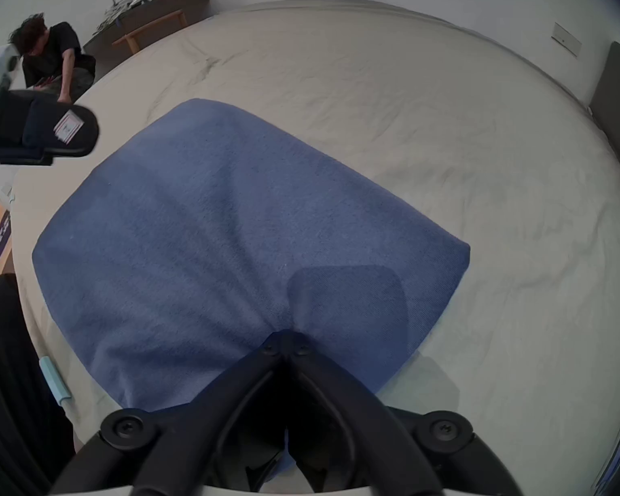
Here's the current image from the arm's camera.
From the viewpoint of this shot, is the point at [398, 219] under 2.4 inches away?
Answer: Nope.
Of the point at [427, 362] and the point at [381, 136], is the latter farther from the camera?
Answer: Yep.
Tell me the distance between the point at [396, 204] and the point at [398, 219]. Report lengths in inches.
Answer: About 0.4 inches.
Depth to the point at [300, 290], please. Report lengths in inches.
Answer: About 4.5 inches.
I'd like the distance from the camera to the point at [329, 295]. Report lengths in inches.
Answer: About 4.4 inches.
